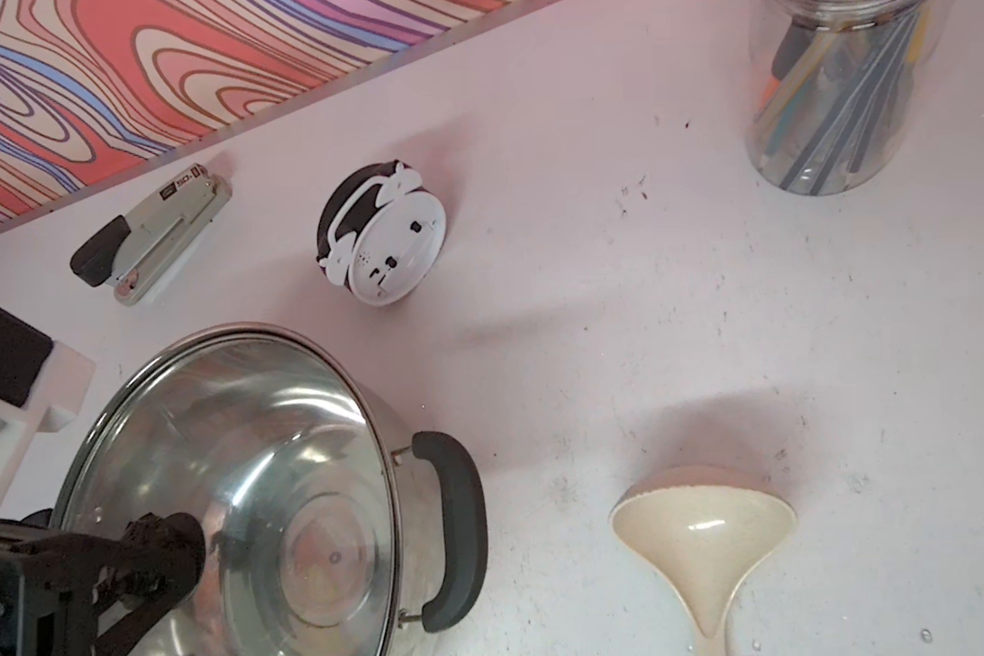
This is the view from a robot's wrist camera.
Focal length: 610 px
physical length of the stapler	14.6 cm
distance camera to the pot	45.3 cm
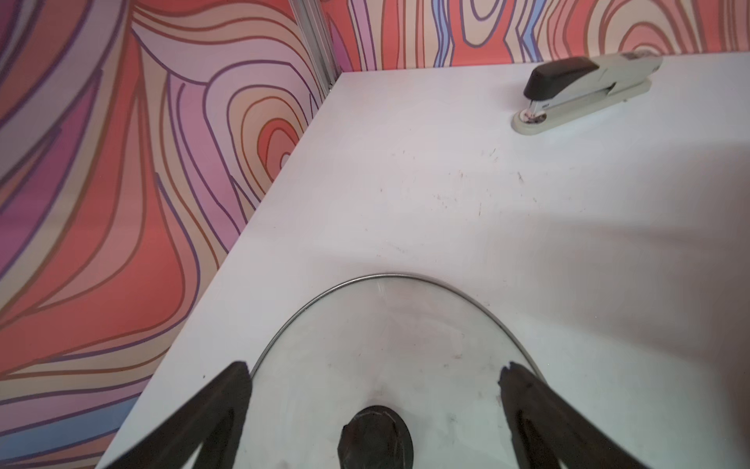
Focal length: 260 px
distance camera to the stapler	26.7 cm
